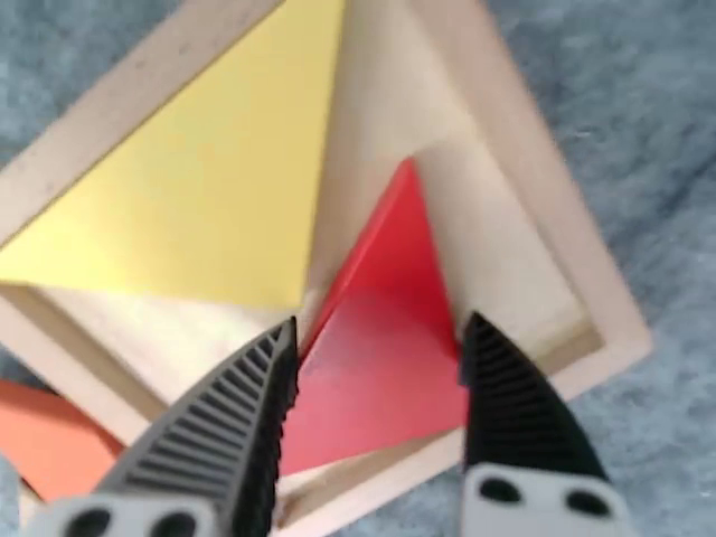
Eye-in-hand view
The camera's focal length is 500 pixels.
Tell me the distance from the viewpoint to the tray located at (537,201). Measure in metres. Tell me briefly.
The distance from the camera to the tray located at (537,201) is 0.108 meters.
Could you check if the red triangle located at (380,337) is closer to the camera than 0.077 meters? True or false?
false
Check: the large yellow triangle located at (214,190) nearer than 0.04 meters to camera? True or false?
false
